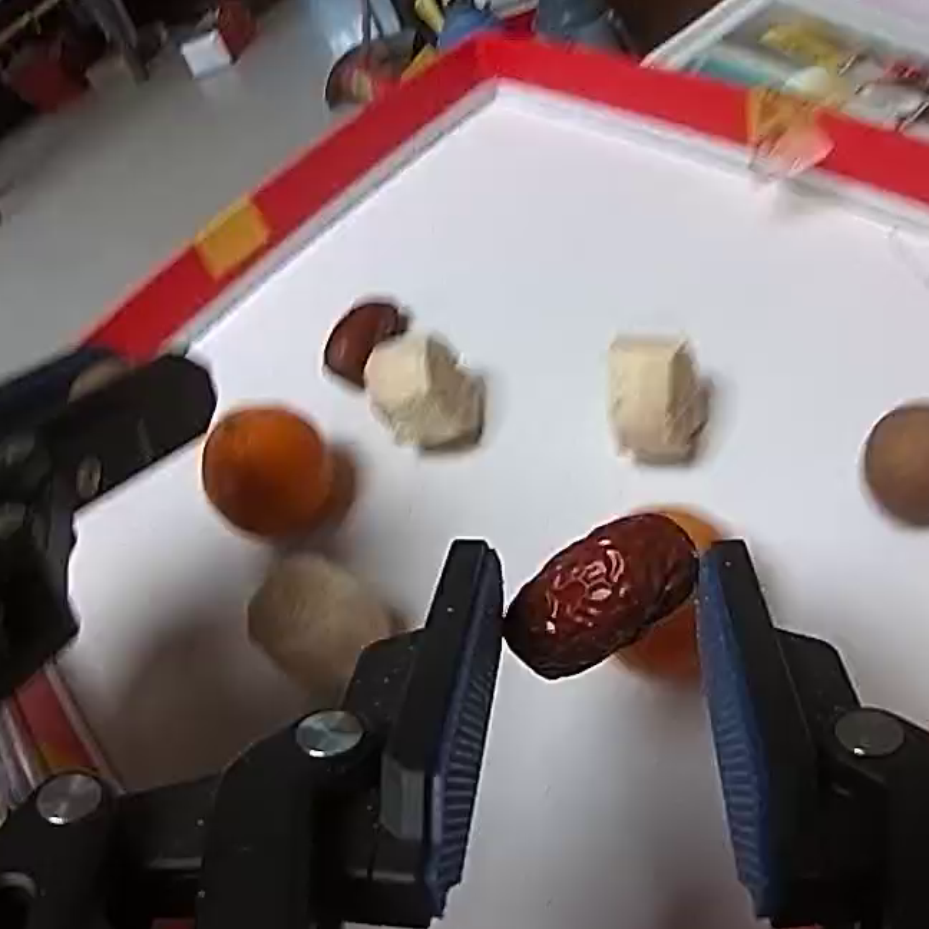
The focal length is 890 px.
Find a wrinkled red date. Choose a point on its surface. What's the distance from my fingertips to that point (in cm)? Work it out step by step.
Where the fingertips would meet: pixel (605, 579), depth: about 12.9 cm
Wrinkled red date: pixel (627, 572), depth: about 11.4 cm
Ahead = object depth - fingertip depth = 11.4 - 12.9 = -1.5 cm
Right of the fingertips: about 0.3 cm
Down from the fingertips: about -0.5 cm
Straight-line distance = sqrt(ahead^2 + right^2 + down^2) = sqrt((-1.5)^2 + 0.3^2 + (-0.5)^2) = 1.6 cm
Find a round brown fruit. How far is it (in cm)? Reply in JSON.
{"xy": [922, 450], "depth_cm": 16.9}
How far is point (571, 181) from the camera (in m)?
0.290
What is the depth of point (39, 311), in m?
1.984
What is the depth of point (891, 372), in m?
0.207
